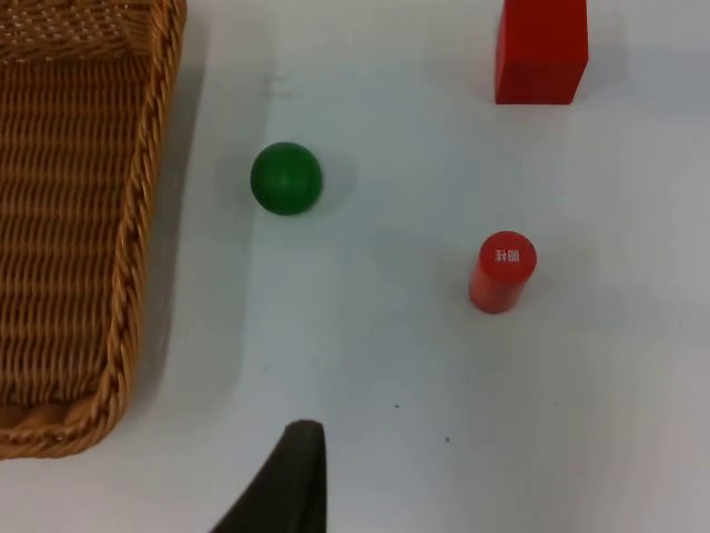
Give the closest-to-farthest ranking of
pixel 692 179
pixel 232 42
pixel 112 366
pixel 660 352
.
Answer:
pixel 112 366 < pixel 660 352 < pixel 692 179 < pixel 232 42

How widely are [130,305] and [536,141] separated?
0.866 feet

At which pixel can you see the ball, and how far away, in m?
(286, 177), 0.396 m

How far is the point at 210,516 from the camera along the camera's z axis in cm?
37.0

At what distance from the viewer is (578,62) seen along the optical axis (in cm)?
39.1

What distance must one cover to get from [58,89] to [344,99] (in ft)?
0.636

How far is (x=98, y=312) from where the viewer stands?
40.7 centimetres

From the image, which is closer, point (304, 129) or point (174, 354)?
point (174, 354)

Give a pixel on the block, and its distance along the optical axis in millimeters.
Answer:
(539,51), 394 millimeters

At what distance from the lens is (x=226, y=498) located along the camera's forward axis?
0.372 m

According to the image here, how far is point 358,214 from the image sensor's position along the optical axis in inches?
16.64

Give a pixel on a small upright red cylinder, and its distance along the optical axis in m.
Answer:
(500, 273), 0.339 m

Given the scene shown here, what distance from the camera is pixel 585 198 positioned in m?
0.413

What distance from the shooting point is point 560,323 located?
0.388 metres

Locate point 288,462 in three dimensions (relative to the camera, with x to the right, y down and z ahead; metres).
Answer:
(-0.009, 0.026, 0.098)

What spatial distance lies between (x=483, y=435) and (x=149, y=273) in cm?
22.3

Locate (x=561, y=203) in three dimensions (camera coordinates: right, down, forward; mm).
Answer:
(127, -50, 413)

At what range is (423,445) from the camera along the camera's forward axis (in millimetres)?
372

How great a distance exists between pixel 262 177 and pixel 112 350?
0.130 metres

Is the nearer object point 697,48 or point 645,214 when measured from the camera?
point 645,214
